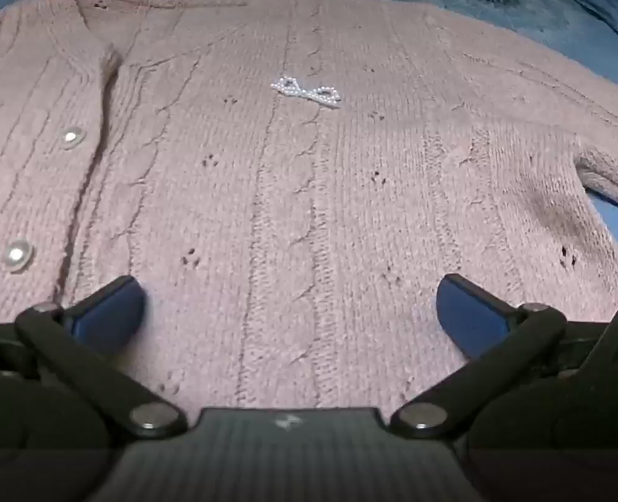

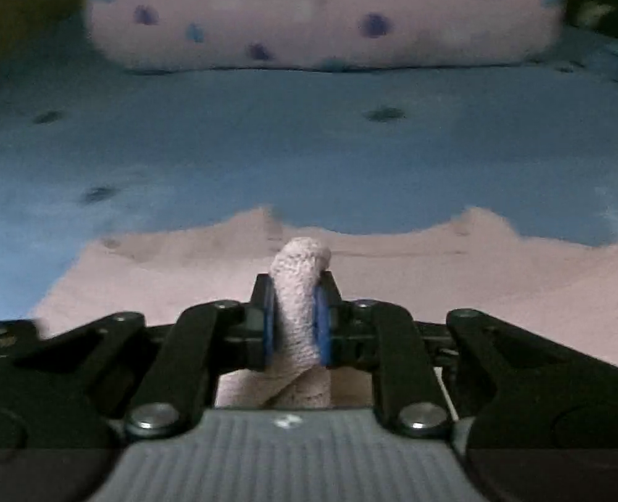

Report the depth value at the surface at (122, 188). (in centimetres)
47.6

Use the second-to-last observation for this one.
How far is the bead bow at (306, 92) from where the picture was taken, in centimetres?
23.0

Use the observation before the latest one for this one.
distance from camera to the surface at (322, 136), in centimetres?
21.0

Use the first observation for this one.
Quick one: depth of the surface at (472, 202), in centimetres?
18.2

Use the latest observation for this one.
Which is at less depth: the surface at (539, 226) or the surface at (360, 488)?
surface at (360, 488)

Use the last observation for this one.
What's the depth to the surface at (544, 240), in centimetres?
31.7

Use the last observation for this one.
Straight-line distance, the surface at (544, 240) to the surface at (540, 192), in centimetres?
8.3

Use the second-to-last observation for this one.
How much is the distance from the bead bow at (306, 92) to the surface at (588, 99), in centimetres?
18.0

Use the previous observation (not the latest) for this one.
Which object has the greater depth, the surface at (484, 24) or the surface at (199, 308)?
surface at (484, 24)

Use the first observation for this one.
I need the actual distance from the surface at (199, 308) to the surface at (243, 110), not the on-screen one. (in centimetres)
11.2

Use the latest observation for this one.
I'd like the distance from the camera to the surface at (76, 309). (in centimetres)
32.0

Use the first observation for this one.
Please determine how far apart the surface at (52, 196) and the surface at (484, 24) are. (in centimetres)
29.7

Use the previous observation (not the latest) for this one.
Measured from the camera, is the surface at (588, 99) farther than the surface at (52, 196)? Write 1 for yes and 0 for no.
1

